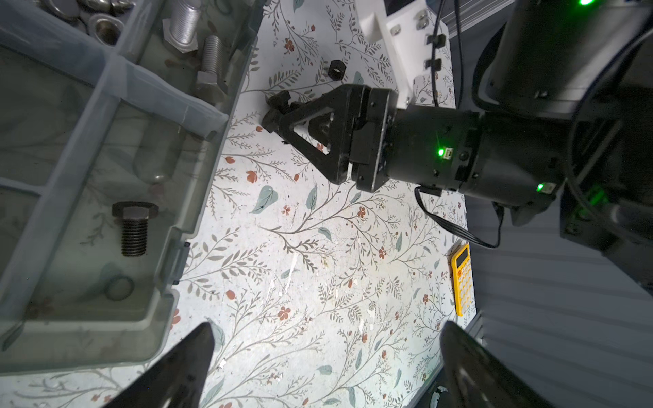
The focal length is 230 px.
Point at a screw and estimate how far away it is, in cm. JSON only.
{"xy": [134, 213], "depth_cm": 14.9}
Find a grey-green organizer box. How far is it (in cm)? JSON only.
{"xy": [55, 316], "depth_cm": 14.0}
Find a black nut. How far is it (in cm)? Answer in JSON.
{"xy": [336, 68], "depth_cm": 29.1}
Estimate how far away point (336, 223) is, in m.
0.30
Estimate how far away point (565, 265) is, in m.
0.50
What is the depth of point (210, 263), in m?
0.20
